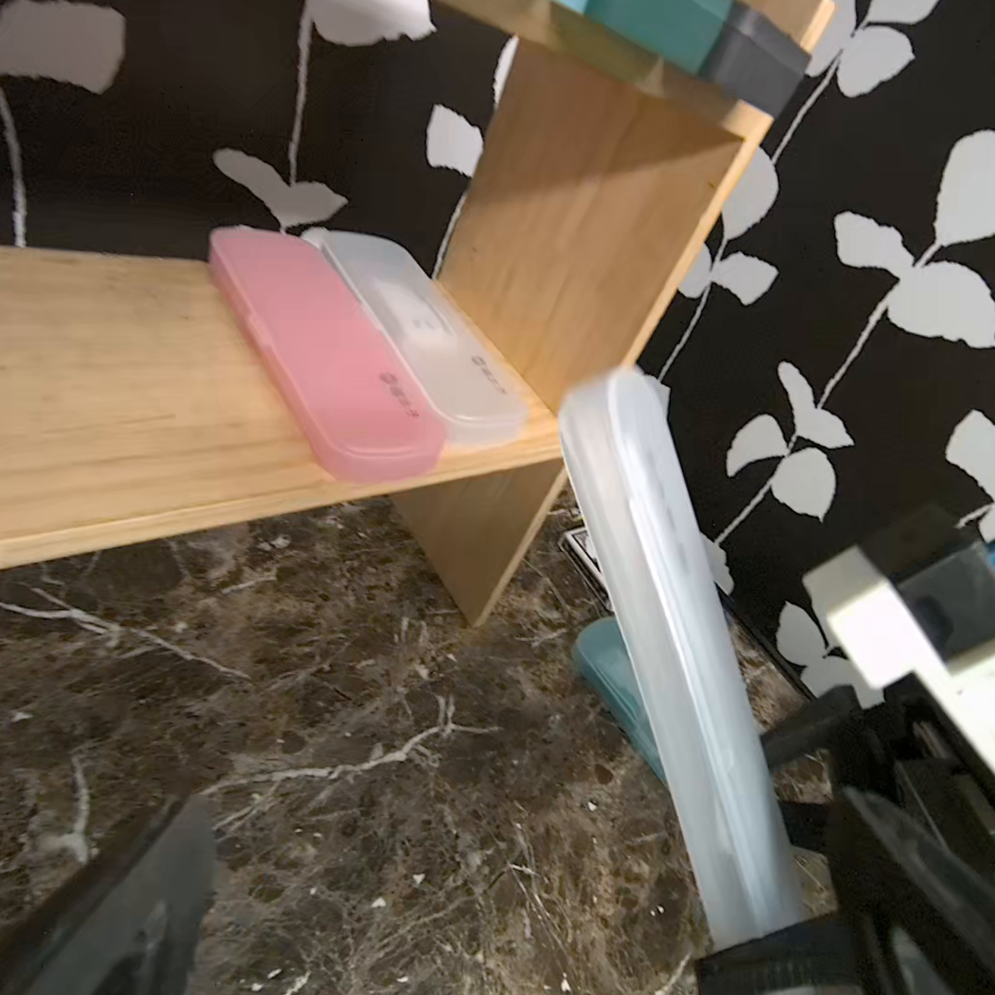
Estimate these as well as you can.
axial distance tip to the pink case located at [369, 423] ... 0.25 meters
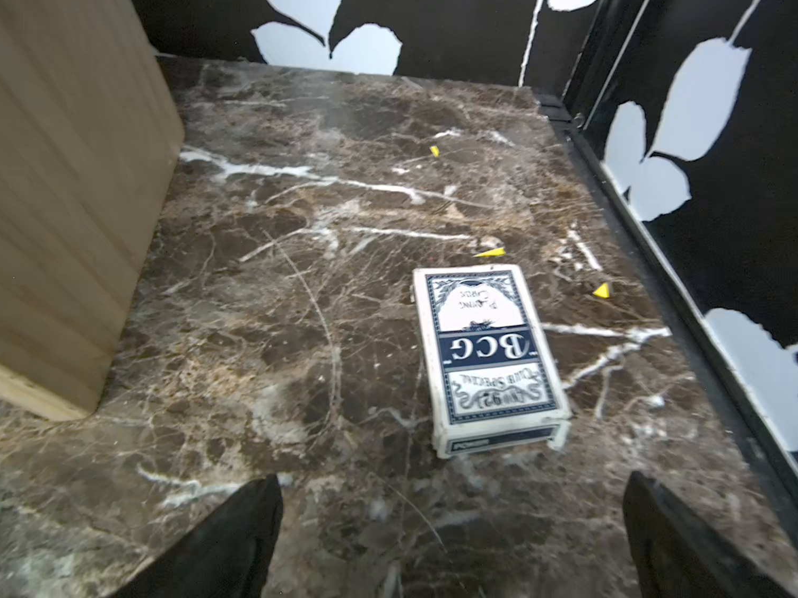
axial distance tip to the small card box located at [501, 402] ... 0.07 meters
